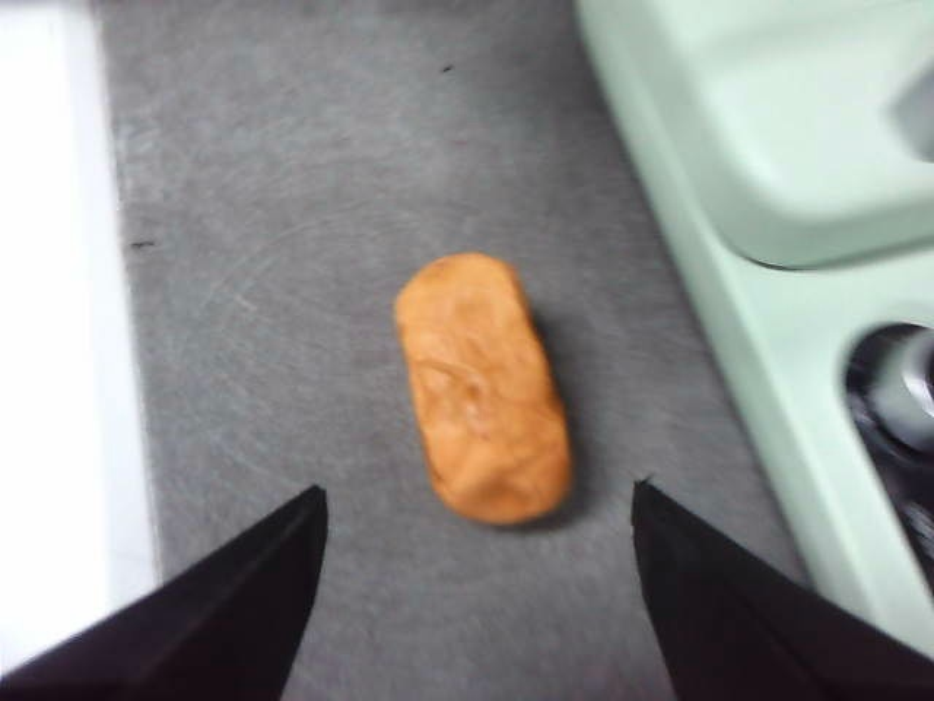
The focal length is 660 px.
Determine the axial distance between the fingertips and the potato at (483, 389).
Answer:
0.085 meters more.
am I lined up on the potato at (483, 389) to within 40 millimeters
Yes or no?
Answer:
Yes.
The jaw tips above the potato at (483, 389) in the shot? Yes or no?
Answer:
No.
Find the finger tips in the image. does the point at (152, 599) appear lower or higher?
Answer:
The point at (152, 599) is lower in the image.
